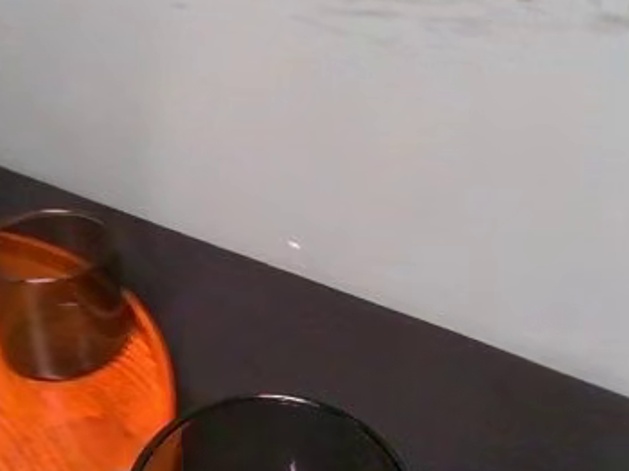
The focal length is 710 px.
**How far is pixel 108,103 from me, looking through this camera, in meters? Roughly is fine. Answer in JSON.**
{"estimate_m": 0.47}

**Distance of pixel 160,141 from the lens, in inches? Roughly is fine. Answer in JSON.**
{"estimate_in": 18}

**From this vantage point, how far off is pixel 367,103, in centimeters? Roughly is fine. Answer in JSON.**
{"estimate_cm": 38}

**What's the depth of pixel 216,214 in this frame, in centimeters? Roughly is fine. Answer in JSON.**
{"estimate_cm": 46}

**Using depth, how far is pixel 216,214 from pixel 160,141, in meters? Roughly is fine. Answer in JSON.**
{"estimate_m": 0.06}

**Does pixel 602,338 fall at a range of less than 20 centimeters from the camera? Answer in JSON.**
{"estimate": false}

